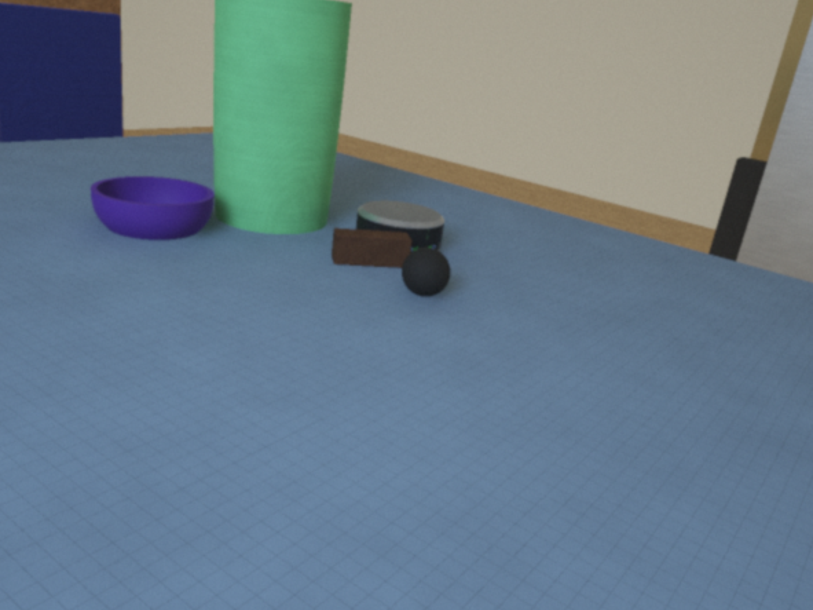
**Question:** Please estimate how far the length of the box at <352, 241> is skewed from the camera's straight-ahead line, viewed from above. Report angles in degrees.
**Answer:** about 75 deg

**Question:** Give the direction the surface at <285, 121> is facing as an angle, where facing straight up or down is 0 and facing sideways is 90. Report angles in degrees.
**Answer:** about 89 deg

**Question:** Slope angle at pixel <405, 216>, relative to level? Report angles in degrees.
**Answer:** about 2 deg

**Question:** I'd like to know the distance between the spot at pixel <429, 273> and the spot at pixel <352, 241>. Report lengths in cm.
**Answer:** about 10 cm

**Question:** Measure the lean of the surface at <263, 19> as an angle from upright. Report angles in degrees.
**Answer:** about 0 deg

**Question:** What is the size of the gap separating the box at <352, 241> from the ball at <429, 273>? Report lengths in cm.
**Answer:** about 4 cm

